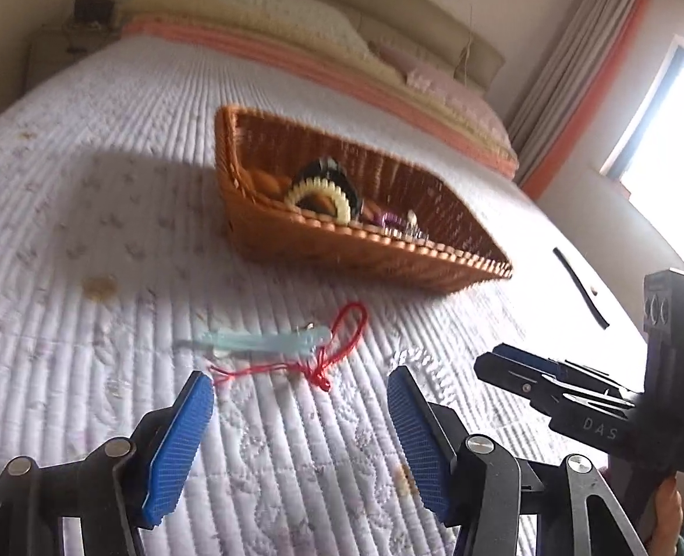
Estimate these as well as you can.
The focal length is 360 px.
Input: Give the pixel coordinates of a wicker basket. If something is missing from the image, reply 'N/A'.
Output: (420, 251)
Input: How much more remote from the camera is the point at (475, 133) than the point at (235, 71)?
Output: 691 mm.
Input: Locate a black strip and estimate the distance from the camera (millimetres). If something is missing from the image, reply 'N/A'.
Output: (580, 286), 780 mm
